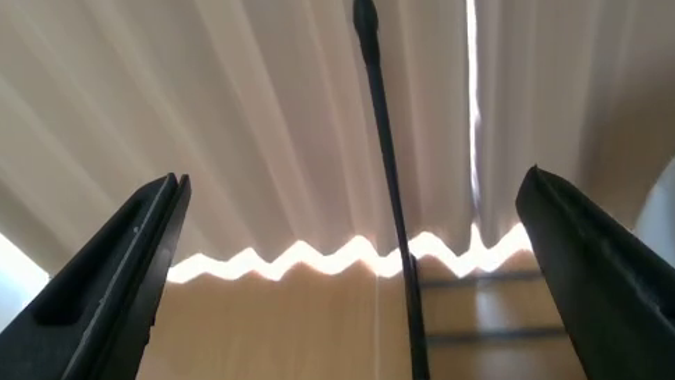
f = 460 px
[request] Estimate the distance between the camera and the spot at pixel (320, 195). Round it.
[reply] 113 centimetres
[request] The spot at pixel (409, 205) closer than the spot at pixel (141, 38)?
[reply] no
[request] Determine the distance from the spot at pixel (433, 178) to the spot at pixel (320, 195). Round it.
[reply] 28 centimetres
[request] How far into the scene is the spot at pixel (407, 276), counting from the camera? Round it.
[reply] 105 centimetres
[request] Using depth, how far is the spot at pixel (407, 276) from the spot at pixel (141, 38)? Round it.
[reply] 74 centimetres
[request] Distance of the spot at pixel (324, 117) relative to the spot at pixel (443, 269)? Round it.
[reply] 55 centimetres
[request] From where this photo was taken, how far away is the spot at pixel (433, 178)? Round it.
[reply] 111 centimetres
